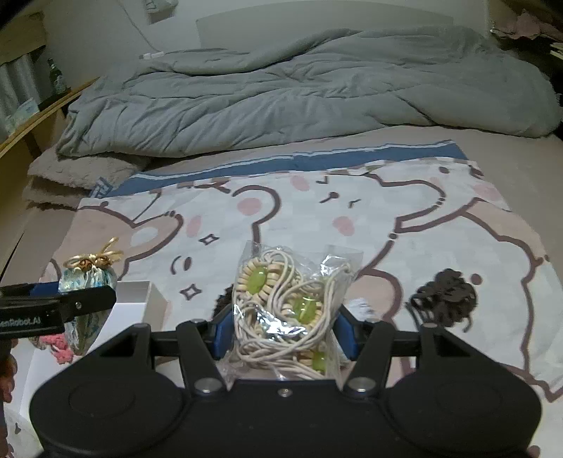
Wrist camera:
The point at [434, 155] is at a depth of 0.492 m.
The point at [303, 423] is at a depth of 0.045 m.
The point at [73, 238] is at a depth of 0.455 m.
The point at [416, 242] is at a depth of 0.356 m.
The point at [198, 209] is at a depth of 0.466 m.
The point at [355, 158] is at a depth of 0.525 m.
